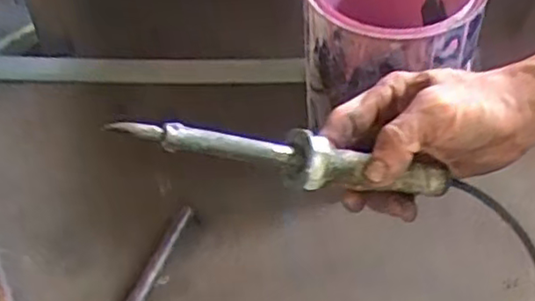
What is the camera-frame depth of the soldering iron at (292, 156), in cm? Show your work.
Edges: (105, 126), (449, 187)
Actual span across the line of sight: about 19.6 cm
Apparent span = sqrt((449 - 105)^2 + (187 - 126)^2) = 349 px
Focal length: about 640 px
Distance = focal length * actual span / apparent span = 640 * 19.6 / 349 = 35.9 cm
